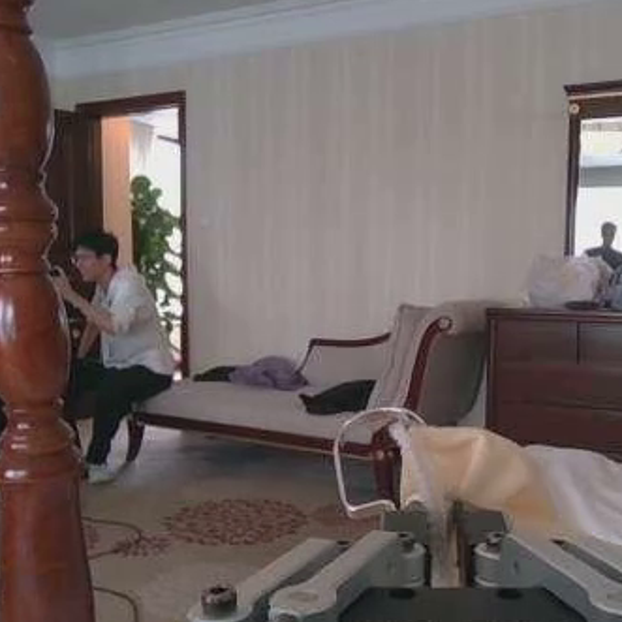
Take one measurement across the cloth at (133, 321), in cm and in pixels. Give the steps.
True span ≈ 52.1 cm
Edges: (126, 265), (139, 365)
Span in pixels = √((139 - 126)² + (365 - 265)²) = 101 px
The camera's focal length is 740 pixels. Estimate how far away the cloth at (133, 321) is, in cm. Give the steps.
Depth = focal length × true span / span in pixels = 740 × 52.1 / 101 = 381.7 cm
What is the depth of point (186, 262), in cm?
458.5
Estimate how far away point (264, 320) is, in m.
4.364
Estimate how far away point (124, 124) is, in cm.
493.2
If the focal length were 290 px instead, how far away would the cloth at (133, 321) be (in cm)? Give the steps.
Depth = focal length × true span / span in pixels = 290 × 52.1 / 101 = 149.6 cm
